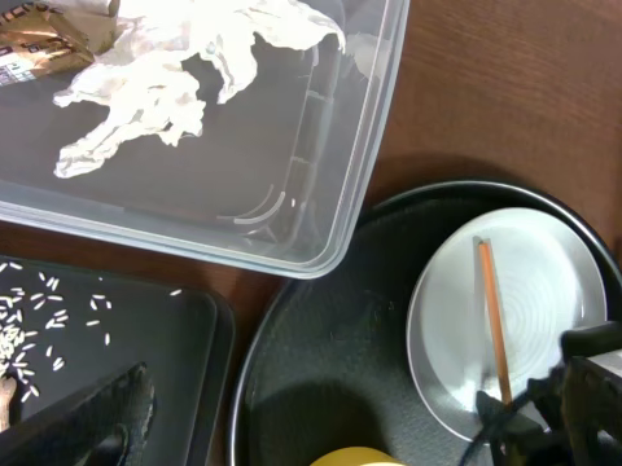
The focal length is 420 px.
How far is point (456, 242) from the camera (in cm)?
32.7
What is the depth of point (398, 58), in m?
0.20
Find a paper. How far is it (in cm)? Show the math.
Location: (136, 82)
Edge pixels: (54, 102), (329, 18)
Size in pixels = √((329 − 54)² + (102 − 18)²) = 288 px
Actual size ≈ 16.3 cm
Distance = focal length × actual size ÷ size in pixels = 420 × 16.3 ÷ 288 = 23.8 cm
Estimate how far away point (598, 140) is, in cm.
38.6
